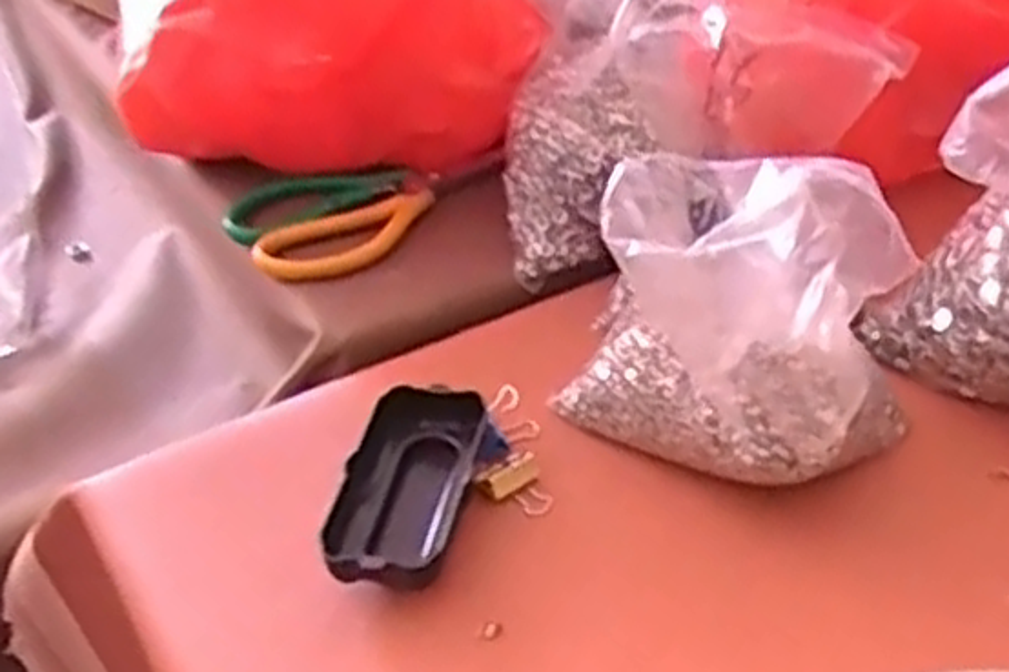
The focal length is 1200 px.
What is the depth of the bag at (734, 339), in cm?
51.7
